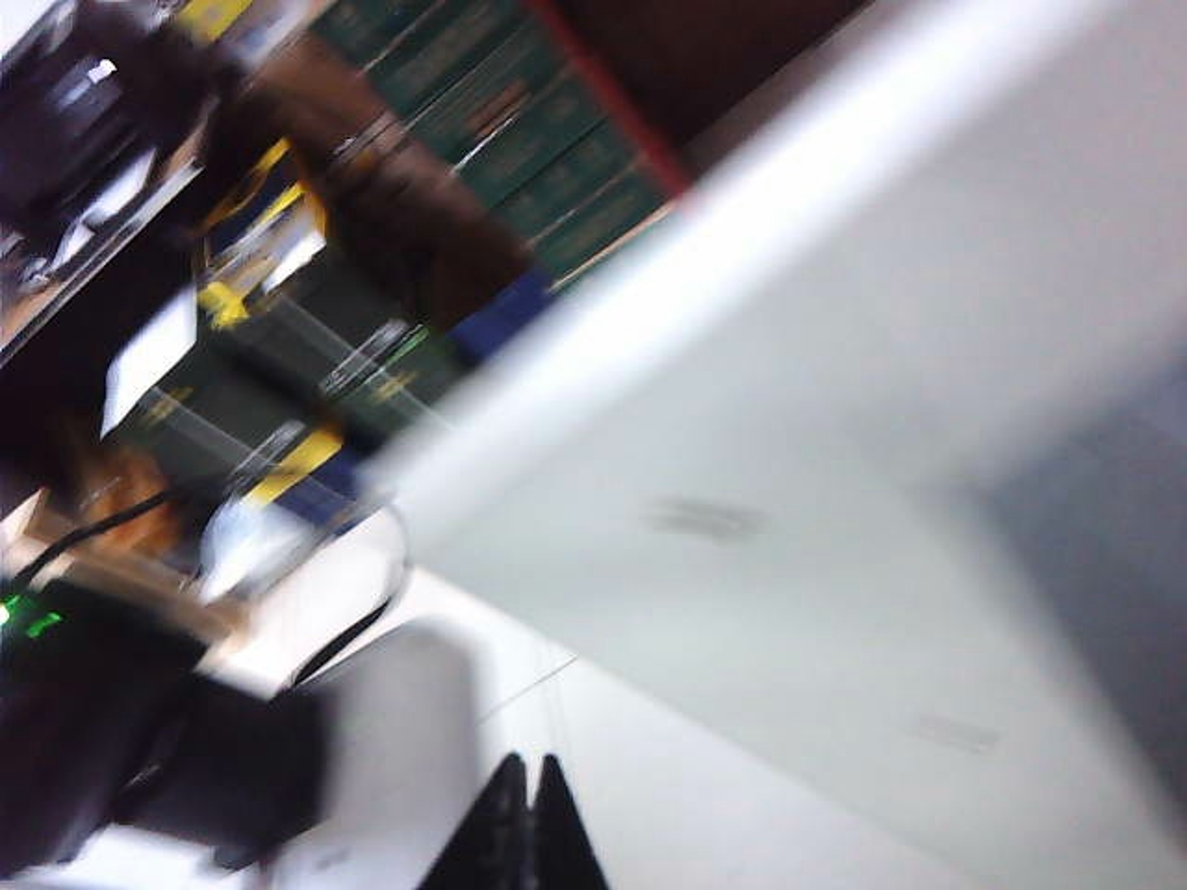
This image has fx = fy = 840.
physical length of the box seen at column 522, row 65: 148 millimetres
